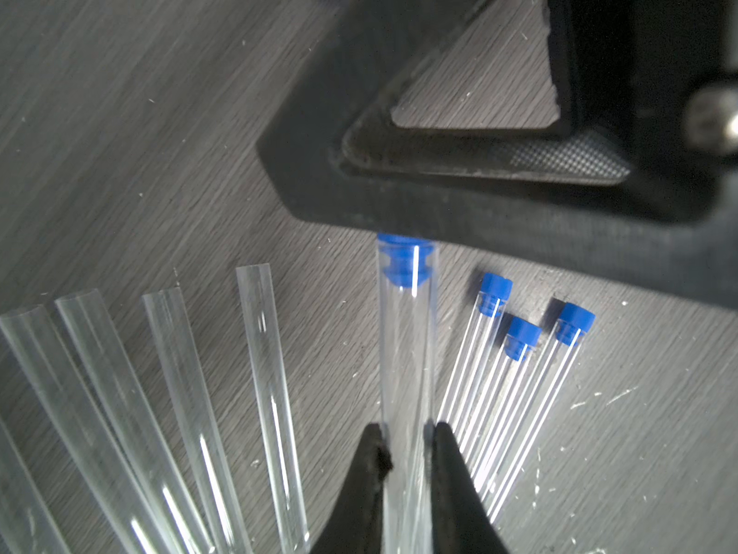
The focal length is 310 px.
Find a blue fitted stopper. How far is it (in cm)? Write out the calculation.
Position in the image: (576, 320)
Edges: (565, 343), (581, 308)
Size in pixels = sqrt((581 - 565)^2 + (343 - 308)^2) = 38 px
Actual size ≈ 2.0 cm
Distance = focal length * actual size / size in pixels = 310 * 2.0 / 38 = 16.3 cm
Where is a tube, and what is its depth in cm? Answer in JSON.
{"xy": [164, 304], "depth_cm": 15.9}
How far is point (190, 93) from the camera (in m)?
0.155
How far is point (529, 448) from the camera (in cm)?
18.0
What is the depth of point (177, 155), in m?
0.157
